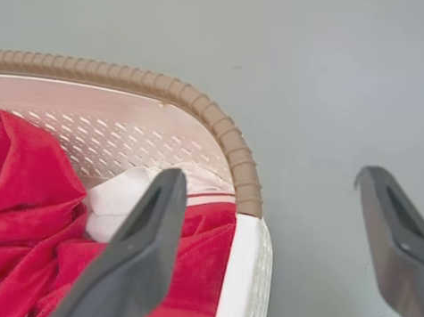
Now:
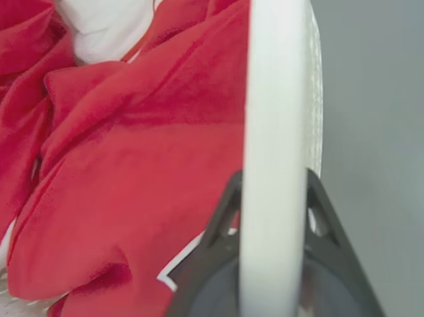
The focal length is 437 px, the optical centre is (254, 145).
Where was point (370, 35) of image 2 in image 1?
[283, 211]
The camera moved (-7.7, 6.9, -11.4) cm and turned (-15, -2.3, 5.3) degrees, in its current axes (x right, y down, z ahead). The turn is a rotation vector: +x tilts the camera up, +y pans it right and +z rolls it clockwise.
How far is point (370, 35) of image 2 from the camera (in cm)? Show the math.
Same point in image 1: (283, 211)
Lens distortion: small
Without the rotation = (283, 211) rotated by (15, 2.3, -5.3) degrees = (301, 92)
Shift in x = 301 - 370 = -69 px
Pixels from centre = 301 - 254 = 47 px
Depth = (focal length × move right - pixels from centre × move ahead) / shift = (437 × (-7.7) - 47 × (-11.4)) / (-69) = (-3364.9 - (-535.8)) / (-69) = -2829.1 / (-69) = 41.0 cm
